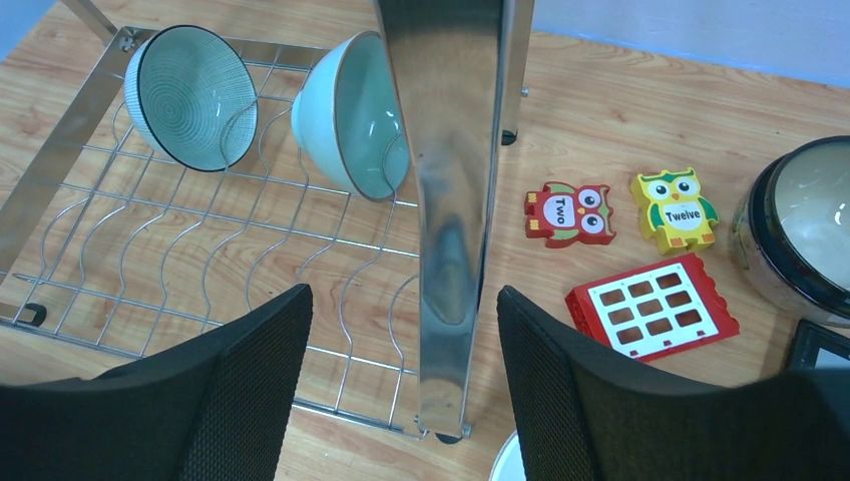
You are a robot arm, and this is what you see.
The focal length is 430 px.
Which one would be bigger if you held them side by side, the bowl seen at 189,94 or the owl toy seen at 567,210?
The bowl.
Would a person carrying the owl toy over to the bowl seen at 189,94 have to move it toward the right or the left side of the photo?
Left.
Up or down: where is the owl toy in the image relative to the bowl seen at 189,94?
Down.
